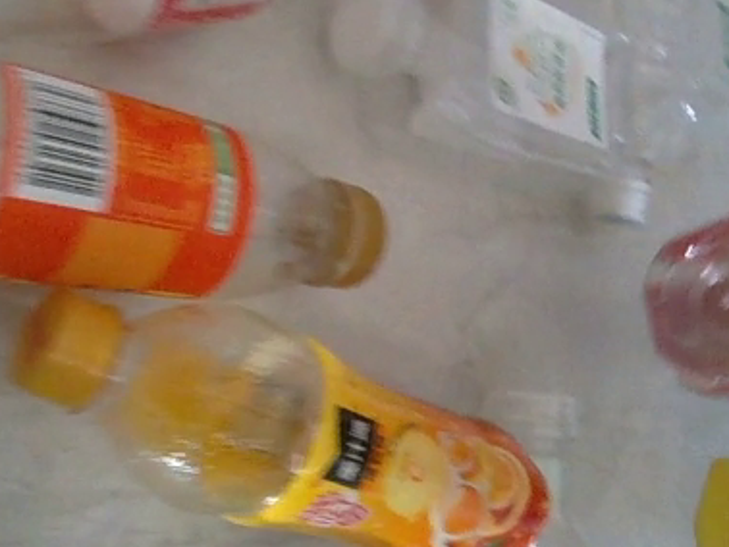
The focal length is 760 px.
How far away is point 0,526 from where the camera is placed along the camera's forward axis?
8.80 inches

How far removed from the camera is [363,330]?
0.328m

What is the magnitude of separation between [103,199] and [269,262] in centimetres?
7.0

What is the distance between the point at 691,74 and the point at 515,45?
287mm

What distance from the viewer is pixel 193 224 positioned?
207 millimetres

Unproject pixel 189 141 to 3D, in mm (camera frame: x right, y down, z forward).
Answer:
(-49, -37, 209)

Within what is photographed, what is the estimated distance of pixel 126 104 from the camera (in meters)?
0.199

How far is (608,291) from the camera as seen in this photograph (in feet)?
1.527

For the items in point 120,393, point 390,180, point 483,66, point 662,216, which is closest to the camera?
point 120,393

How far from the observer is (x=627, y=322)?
47.9 centimetres

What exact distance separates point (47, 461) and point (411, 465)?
0.117 m

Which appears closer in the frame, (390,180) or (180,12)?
(180,12)

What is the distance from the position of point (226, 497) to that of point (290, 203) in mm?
96

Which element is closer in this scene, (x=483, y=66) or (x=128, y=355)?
(x=128, y=355)

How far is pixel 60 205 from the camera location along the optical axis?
0.179 metres

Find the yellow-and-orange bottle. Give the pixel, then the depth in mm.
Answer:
(323, 453), 230 mm

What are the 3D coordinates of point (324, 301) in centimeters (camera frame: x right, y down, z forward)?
(-1.7, 1.1, 31.4)

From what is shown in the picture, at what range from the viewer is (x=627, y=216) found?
1.418ft
